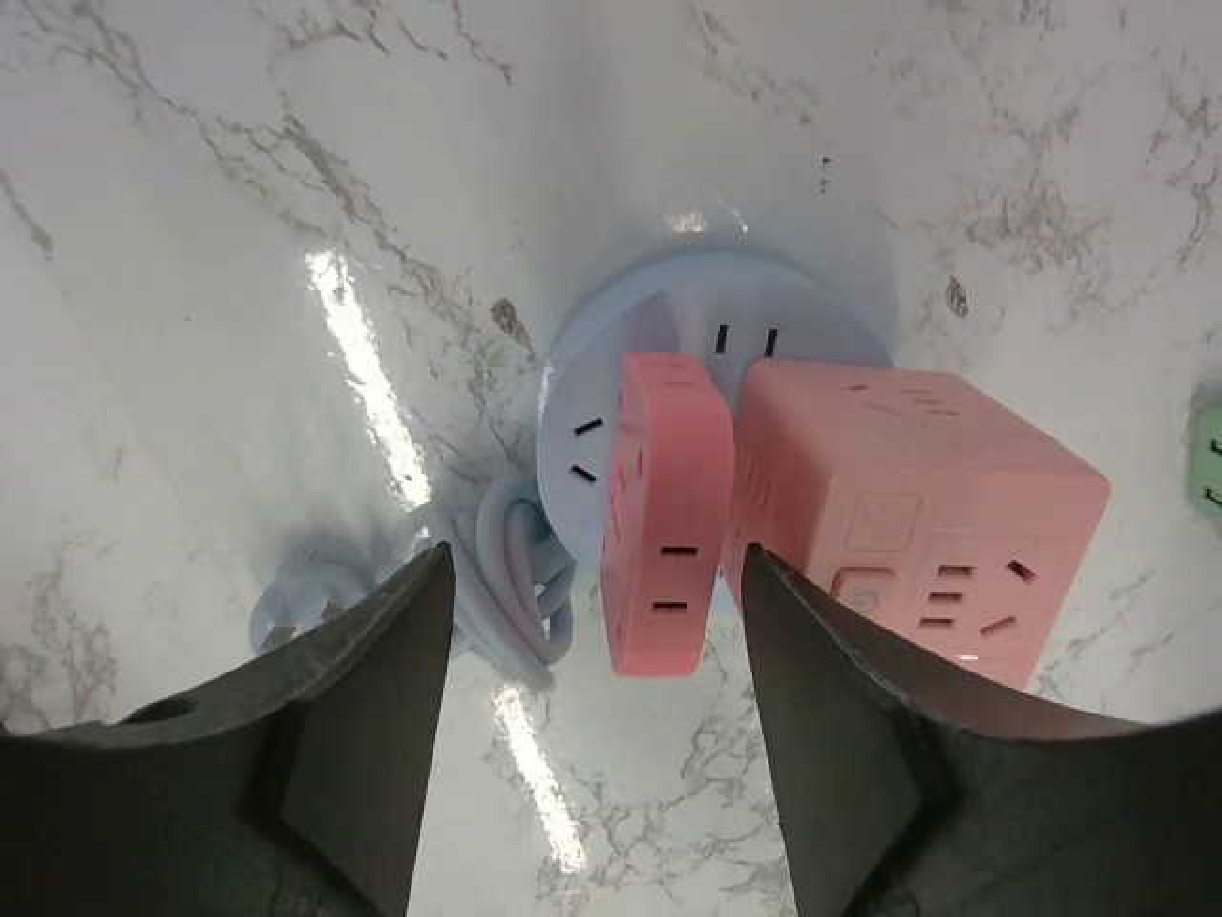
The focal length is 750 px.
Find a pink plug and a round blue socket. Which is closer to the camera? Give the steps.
Pink plug: at (665, 507), depth ≈ 14.0 cm
Round blue socket: at (716, 316), depth ≈ 18.3 cm
Comparison: 14.0 < 18.3
Closer to the camera: pink plug
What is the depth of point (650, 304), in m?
0.180
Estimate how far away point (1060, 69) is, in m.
0.189
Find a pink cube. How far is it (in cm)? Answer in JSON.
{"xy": [917, 516], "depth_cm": 14.1}
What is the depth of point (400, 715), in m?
0.109
